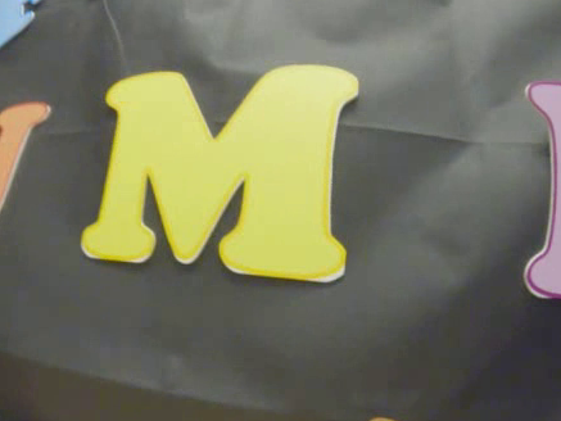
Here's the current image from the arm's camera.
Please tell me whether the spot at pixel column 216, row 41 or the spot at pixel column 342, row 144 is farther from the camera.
The spot at pixel column 216, row 41
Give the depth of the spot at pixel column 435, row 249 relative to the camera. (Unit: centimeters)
42.6 cm
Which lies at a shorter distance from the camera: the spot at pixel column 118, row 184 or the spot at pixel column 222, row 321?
The spot at pixel column 222, row 321
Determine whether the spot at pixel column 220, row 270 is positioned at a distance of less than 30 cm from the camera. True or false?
False
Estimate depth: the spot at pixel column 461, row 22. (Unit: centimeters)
52.0 cm
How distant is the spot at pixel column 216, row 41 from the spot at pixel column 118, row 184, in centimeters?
27.1 cm
